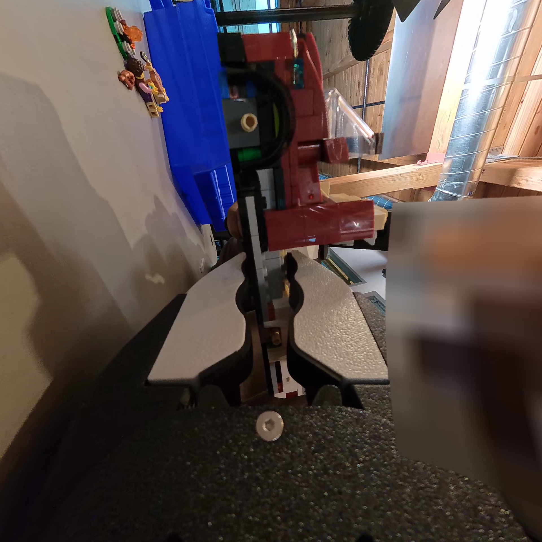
the camera and point (270, 186) less than 2 inches apart?
Answer: No
Find the depth of the brick-built truck at (295, 123). Measure in inches. A rough figure will do.
Answer: 3
Is the pale table at (73, 176) more than 2 inches from where the picture was taken?
Answer: Yes
Would you say the blue plastic bin at (188, 96) sits under 8.7 inches away from the camera?
Answer: No
Next, the distance between the brick-built truck at (295, 123) and point (51, 78). Measure in inches. A rough figure will do.
Answer: 4
What's the distance from my viewpoint to point (47, 117) (inches)? A rough figure will do.
Answer: 3
Say the depth of point (254, 238). Measure in inches. A rough figure will do.
Answer: 4
